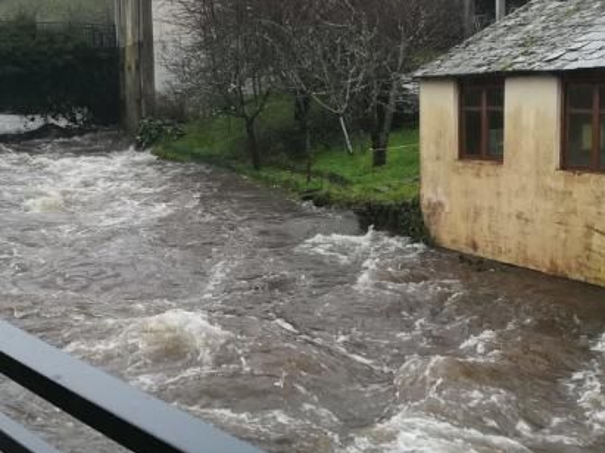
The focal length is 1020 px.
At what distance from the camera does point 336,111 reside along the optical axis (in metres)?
26.3

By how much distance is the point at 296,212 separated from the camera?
862 inches

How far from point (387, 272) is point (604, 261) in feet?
11.6

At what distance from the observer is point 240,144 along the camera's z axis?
102ft

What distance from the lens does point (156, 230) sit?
19630mm

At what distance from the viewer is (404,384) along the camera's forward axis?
10.9 meters

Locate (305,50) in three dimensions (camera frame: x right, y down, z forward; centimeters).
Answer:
(8, -459, 2675)

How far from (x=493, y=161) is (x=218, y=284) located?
4963 millimetres

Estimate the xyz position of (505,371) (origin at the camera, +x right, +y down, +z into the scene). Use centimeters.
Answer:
(226, 162, 1137)

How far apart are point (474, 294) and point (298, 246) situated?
440 cm

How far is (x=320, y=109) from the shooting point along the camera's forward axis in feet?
99.6

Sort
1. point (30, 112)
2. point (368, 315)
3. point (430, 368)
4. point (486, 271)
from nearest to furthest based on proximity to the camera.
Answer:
point (430, 368), point (368, 315), point (486, 271), point (30, 112)

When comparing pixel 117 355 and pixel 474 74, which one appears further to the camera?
pixel 474 74

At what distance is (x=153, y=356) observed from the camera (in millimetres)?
11293

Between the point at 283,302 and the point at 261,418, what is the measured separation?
193 inches

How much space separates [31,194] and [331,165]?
300 inches

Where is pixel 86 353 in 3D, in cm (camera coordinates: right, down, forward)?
(-238, 140, 1126)

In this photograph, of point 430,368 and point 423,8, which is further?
point 423,8

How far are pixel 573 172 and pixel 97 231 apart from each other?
356 inches

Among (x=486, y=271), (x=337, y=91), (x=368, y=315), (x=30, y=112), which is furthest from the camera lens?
(x=30, y=112)

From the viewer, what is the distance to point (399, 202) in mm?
20099

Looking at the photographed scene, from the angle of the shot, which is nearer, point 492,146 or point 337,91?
point 492,146

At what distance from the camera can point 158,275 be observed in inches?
621
